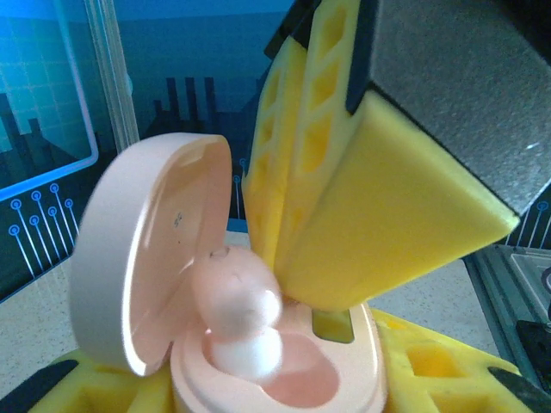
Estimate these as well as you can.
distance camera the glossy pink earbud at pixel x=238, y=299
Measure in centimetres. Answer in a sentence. Measured from the camera, the glossy pink earbud at pixel x=238, y=299 is 6.2 cm away.
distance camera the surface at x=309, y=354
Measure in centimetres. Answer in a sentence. Measured from the camera, the surface at x=309, y=354 is 6.9 cm away.
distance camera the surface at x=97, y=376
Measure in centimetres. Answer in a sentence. Measured from the camera, the surface at x=97, y=376 is 6.3 cm away.
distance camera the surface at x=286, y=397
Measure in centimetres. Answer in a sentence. Measured from the camera, the surface at x=286, y=397 is 6.4 cm away.
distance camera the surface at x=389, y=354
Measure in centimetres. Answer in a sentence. Measured from the camera, the surface at x=389, y=354 is 7.1 cm away.
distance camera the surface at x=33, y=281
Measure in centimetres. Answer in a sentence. Measured from the camera, the surface at x=33, y=281 is 55.9 cm away.
